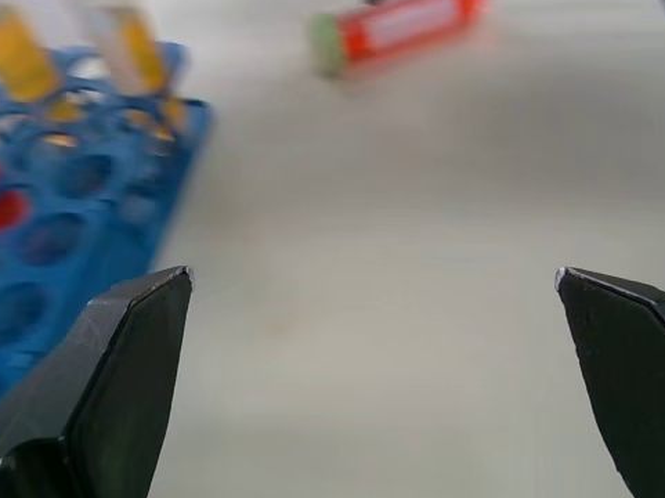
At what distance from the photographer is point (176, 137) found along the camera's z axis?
0.930ft

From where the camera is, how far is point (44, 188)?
23.5 cm

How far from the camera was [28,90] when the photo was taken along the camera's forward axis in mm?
280

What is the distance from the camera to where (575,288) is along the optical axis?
95 millimetres

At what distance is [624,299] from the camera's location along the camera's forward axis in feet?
0.265

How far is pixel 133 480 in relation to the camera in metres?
0.071

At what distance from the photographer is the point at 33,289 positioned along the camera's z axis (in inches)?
8.15

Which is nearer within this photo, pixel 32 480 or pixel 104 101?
pixel 32 480

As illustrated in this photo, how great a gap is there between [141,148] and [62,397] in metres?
0.212

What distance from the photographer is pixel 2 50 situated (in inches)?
10.46

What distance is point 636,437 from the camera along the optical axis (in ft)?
0.256

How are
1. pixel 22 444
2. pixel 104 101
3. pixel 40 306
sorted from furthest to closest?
pixel 104 101 → pixel 40 306 → pixel 22 444

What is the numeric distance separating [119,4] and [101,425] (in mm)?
233

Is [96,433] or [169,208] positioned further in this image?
[169,208]

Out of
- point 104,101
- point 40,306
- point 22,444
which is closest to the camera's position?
point 22,444

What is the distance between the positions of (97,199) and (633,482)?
215 millimetres

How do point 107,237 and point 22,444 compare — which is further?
point 107,237

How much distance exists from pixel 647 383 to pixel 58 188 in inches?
9.12

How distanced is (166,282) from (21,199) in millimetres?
184

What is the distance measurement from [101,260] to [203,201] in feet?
0.254

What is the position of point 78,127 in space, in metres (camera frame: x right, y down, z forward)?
(-0.123, -0.059, 0.263)

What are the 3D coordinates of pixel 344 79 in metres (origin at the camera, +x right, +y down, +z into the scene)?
(0.007, -0.101, 0.328)

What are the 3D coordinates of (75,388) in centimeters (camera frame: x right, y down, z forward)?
(-3.0, 1.6, 6.2)
